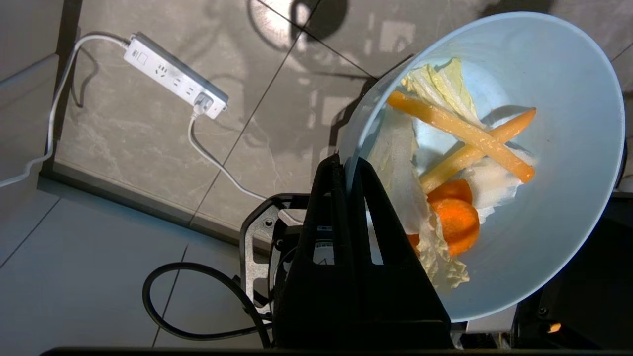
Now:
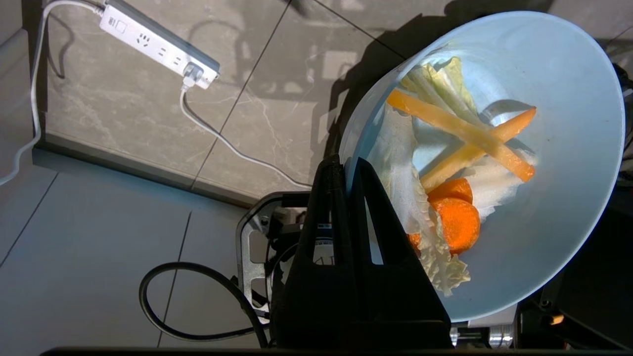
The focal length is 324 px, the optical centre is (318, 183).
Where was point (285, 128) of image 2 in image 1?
[286, 162]
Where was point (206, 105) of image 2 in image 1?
[212, 136]
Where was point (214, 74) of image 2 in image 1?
[223, 105]
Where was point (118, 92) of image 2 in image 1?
[131, 121]
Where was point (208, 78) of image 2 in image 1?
[217, 108]
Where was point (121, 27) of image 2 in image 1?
[143, 59]
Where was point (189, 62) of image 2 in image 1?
[200, 92]
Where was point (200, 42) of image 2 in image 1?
[212, 75]
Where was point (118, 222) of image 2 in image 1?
[113, 250]
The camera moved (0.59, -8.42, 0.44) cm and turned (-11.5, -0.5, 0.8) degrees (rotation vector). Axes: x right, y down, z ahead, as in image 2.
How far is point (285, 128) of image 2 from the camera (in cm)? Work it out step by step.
In image 1: (286, 162)
Lens distortion: small
With the camera's turn undone = (286, 162) rotated by (11.5, 0.5, -0.8) degrees = (287, 95)
Parallax in y = 95 - 128 = -33 px
Pixels from centre = 95 - 183 = -88 px
Depth = (focal length * move down - pixels from centre * move ahead) / parallax = (324 * (-8.42) - (-88) * 0.44) / (-33) = (-2728.08 - (-38.72)) / (-33) = -2689.36 / (-33) = 81.5 cm
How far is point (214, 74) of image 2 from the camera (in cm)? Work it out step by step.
In image 1: (223, 105)
Lens distortion: small
With the camera's turn undone = (223, 105) rotated by (11.5, 0.5, -0.8) degrees = (218, 33)
Parallax in y = 33 - 74 = -41 px
Pixels from centre = 33 - 183 = -150 px
Depth = (focal length * move down - pixels from centre * move ahead) / parallax = (324 * (-8.42) - (-150) * 0.44) / (-41) = (-2728.08 - (-66)) / (-41) = -2662.08 / (-41) = 64.9 cm
